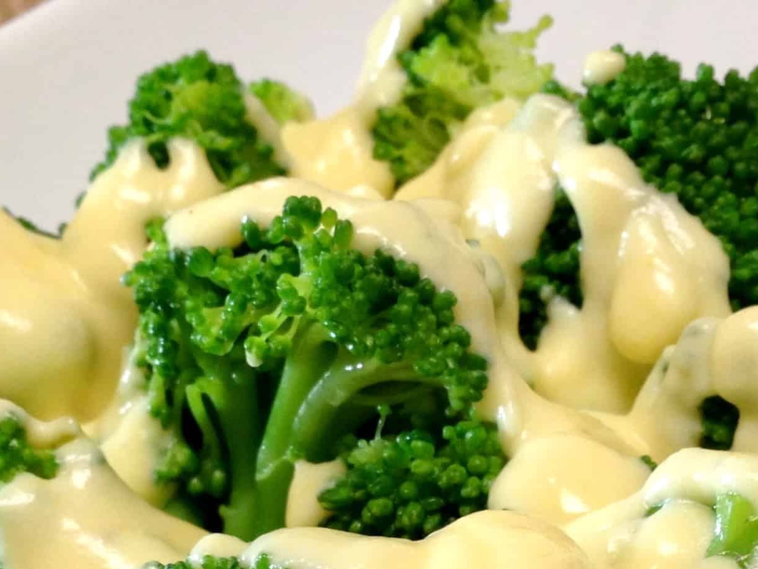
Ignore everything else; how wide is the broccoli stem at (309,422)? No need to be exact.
Probably around 1 cm.
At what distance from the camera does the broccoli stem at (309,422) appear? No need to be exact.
It's about 25 cm away.
